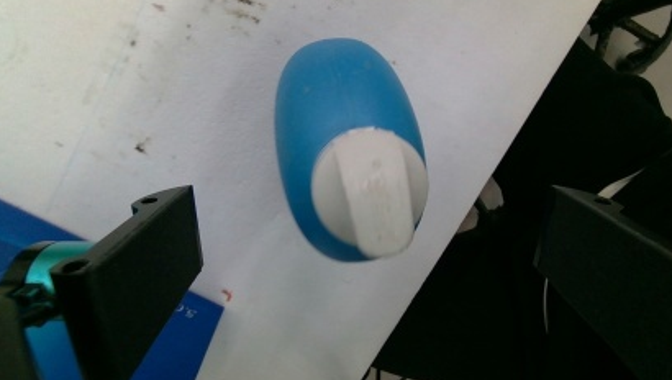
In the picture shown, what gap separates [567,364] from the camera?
1.273ft

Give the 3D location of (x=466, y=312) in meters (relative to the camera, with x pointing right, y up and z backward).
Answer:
(0.171, -0.160, -0.464)

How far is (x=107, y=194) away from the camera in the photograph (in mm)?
274

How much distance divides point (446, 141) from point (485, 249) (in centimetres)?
25.3

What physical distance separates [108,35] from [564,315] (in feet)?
1.67

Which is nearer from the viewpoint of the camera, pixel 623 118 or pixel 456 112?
pixel 456 112

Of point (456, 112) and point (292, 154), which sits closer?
point (292, 154)

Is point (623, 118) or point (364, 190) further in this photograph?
point (623, 118)

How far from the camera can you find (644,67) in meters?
0.89

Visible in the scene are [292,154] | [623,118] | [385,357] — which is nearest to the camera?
[292,154]

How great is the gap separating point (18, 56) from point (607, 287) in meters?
0.35

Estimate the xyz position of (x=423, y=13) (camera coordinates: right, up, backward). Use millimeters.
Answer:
(67, 134, -269)

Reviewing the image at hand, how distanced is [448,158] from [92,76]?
27.8cm

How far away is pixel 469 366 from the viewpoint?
1.533 feet

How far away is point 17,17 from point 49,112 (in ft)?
0.21

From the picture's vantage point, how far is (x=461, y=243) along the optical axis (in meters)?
0.50

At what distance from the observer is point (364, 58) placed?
123 mm

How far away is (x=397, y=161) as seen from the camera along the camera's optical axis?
92 mm

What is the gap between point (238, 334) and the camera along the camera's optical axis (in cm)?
30.5

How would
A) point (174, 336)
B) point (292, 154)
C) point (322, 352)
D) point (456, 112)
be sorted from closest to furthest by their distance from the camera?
1. point (292, 154)
2. point (174, 336)
3. point (456, 112)
4. point (322, 352)

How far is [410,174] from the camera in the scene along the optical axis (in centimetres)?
9.4

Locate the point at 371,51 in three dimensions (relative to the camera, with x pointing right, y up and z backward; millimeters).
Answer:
(13, 50, -129)

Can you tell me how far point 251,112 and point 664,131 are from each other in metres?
0.46
